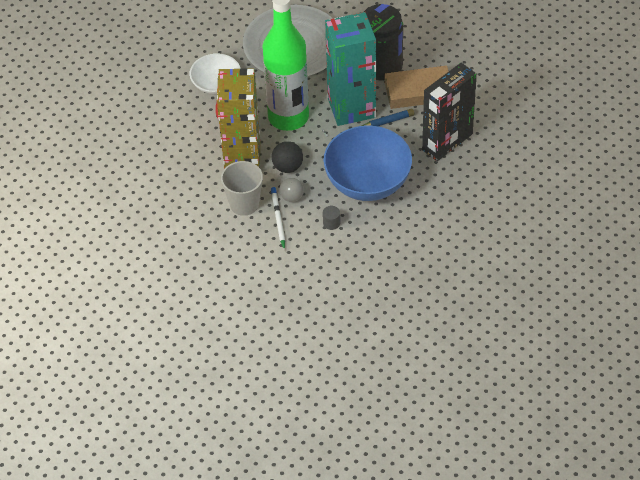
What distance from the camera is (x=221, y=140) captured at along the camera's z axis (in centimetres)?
308.5

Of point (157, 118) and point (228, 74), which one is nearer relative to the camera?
point (228, 74)

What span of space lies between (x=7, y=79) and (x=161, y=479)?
3.025ft

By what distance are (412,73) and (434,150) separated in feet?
0.620

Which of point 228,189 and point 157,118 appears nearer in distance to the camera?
point 228,189

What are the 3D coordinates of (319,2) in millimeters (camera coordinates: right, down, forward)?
(-1, -460, 3408)

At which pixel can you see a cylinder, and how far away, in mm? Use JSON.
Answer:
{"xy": [331, 217], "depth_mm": 3054}

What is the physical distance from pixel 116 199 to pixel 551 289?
78.4 cm

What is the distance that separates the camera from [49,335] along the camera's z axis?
2.957 metres

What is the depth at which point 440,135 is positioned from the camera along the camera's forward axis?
310.8 cm

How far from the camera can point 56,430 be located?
284.6 cm

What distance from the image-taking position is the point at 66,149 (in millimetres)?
3201

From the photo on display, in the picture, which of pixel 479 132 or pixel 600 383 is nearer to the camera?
pixel 600 383

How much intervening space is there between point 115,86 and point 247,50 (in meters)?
0.257

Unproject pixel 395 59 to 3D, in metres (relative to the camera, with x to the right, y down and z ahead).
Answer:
(0.139, -0.333, 3.242)

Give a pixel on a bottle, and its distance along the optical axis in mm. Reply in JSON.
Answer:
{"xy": [285, 71], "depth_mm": 3087}

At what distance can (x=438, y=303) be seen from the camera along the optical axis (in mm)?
2976

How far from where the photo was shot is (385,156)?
3.151 m

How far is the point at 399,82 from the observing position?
10.640ft
